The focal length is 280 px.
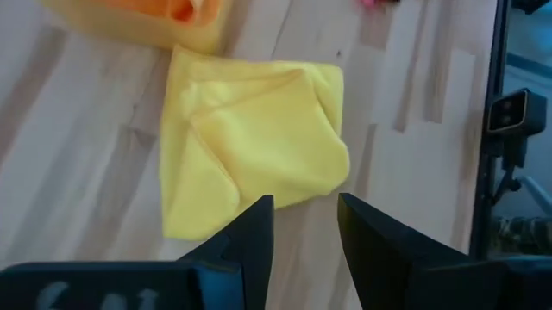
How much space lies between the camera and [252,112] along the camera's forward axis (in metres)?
0.289

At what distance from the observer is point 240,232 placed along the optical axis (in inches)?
2.86

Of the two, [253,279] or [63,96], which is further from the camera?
[63,96]

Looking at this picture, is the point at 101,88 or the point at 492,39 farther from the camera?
the point at 492,39

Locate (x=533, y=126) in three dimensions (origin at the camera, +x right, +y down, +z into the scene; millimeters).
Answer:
(266, -33, 289)

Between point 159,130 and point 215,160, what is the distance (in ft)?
0.283

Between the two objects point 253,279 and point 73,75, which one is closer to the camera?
point 253,279

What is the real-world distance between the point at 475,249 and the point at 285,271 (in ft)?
0.705

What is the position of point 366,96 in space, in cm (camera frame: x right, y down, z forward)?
(10.6, -7.4, 33.4)

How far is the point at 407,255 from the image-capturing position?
0.060 m

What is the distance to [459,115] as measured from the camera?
1.124 ft

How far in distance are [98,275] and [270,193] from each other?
24.4cm

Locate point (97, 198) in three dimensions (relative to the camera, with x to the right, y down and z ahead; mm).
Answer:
(-182, 41, 278)

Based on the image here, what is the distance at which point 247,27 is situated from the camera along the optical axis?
336 millimetres

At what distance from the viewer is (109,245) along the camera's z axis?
10.62 inches

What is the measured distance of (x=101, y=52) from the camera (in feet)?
1.014

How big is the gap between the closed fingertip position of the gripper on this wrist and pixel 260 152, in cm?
17.2

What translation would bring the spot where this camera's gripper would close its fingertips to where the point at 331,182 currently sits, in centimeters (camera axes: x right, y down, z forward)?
(4.4, 0.6, 17.6)

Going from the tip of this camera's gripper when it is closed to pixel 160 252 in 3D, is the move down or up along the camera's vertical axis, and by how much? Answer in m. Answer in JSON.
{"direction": "down", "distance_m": 0.074}

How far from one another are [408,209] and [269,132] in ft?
0.582

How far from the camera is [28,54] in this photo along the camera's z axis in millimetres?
300

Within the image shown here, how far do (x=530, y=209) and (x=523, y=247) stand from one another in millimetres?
461

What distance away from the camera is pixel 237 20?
1.103ft

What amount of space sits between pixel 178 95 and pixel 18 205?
186mm

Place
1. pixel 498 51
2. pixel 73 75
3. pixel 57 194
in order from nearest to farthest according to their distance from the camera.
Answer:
pixel 57 194 < pixel 73 75 < pixel 498 51

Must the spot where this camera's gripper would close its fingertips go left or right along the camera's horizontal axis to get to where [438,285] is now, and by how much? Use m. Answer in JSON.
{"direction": "right", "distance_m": 0.018}

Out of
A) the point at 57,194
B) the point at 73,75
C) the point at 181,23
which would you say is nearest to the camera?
the point at 181,23
